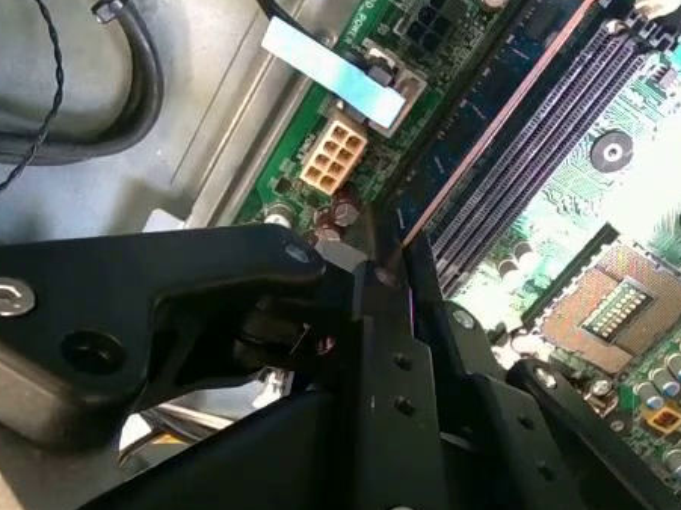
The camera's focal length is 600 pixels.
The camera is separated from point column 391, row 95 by 13.6 centimeters.
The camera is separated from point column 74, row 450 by 6.7 centimeters.
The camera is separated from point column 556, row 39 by 12.2 centimeters.
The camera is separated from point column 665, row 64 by 15.3 centimeters.
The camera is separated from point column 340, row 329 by 10.9 centimeters.
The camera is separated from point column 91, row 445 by 6.9 centimeters.
